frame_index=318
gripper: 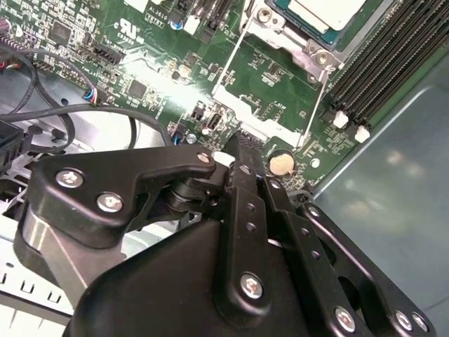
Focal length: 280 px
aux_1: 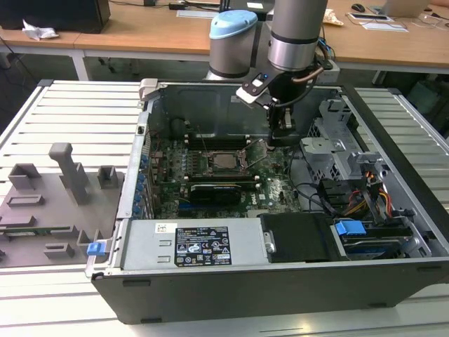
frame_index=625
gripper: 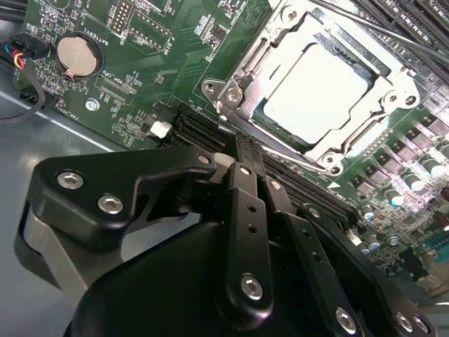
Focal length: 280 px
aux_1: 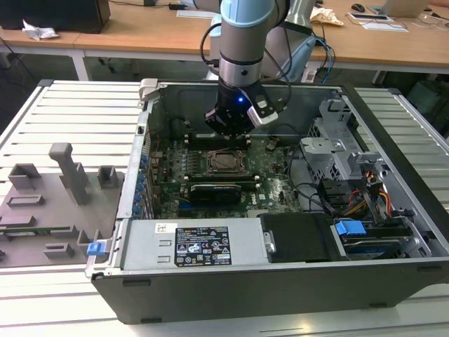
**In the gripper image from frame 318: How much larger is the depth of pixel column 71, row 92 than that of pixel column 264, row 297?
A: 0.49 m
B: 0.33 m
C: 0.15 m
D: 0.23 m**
C

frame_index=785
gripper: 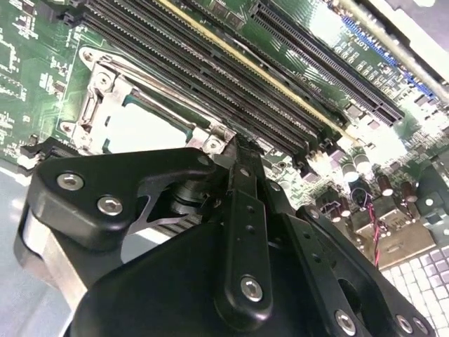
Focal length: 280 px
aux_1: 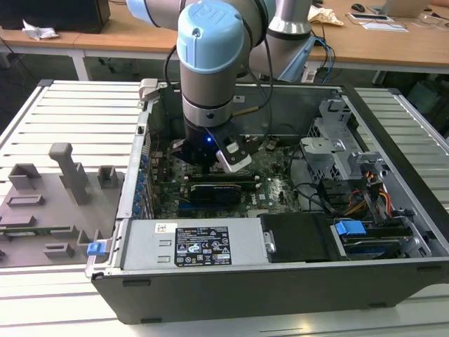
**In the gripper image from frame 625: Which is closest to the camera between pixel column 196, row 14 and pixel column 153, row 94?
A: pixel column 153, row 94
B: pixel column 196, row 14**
B

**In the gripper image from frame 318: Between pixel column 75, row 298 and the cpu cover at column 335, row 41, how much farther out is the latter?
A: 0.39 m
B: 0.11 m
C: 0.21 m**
B

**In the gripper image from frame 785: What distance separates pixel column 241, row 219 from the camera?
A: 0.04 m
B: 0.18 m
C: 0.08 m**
C

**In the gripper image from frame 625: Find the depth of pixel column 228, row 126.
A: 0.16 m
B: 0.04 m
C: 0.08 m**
A

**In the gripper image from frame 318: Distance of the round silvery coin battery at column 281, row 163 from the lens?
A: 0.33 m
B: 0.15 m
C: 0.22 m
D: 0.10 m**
C

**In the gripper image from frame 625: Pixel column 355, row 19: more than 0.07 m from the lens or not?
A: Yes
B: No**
A

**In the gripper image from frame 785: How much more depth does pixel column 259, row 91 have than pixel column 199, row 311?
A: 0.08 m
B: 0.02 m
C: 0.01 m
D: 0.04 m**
A

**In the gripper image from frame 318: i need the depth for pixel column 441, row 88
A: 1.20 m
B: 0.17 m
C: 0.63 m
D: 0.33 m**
B

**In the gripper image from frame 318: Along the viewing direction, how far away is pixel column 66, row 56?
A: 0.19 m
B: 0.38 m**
A

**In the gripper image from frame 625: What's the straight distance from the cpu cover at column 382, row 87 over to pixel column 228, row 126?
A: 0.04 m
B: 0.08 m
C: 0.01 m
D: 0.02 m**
B

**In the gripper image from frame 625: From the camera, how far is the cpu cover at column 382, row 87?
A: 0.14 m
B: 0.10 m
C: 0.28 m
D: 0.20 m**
A

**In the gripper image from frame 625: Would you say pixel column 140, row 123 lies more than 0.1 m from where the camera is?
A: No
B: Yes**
B

